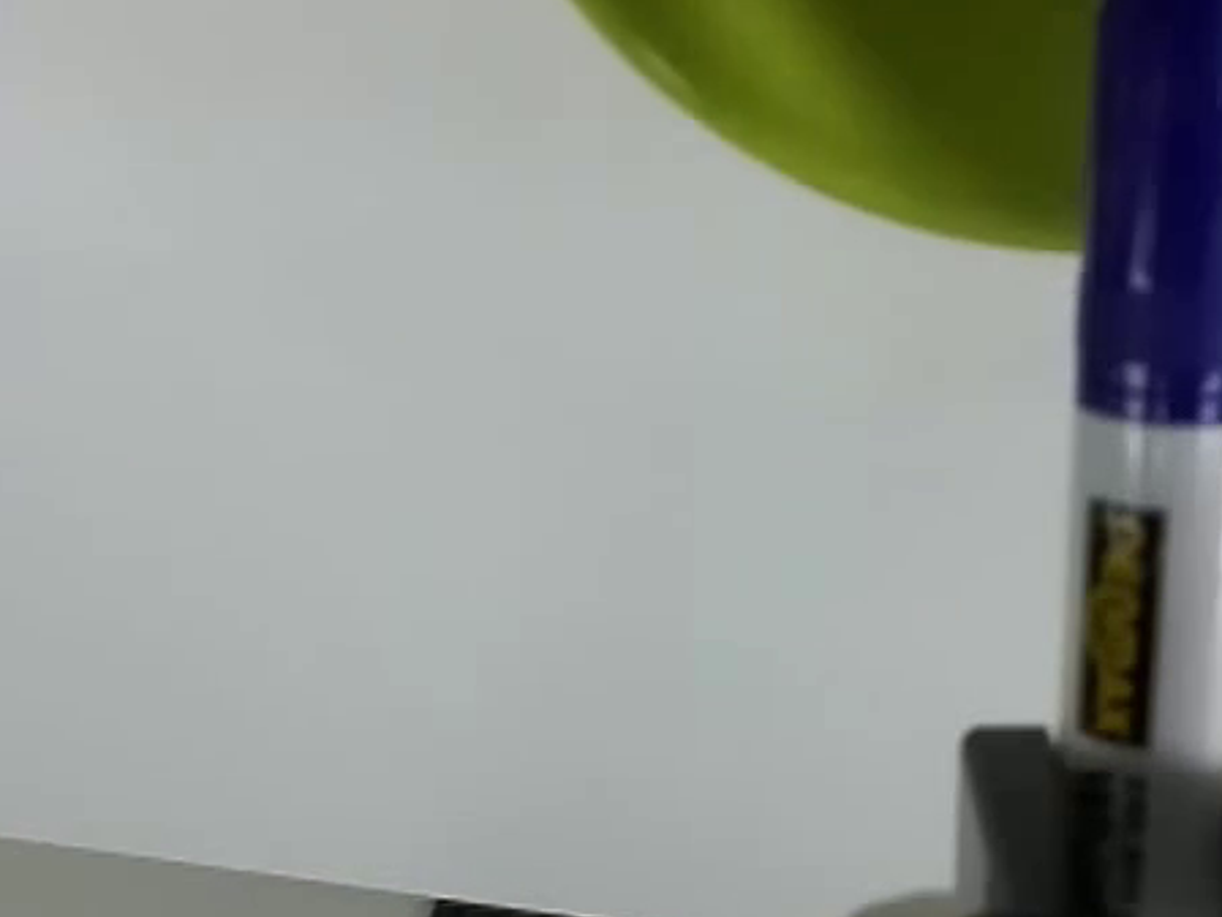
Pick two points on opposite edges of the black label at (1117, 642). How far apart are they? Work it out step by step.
Physical span ≈ 1.9 cm
Edges: (1111, 743), (1126, 507)
Span in pixels = √((1126 − 1111)² + (743 − 507)²) = 236 px
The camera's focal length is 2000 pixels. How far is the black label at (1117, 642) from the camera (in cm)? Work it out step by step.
Depth = focal length × physical span ÷ span in pixels = 2000 × 1.9 ÷ 236 = 16.1 cm
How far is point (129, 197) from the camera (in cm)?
35.2
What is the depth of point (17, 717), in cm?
55.9
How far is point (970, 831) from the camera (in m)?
0.152
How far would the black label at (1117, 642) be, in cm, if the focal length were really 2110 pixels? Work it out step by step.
Depth = focal length × physical span ÷ span in pixels = 2110 × 1.9 ÷ 236 = 17.0 cm
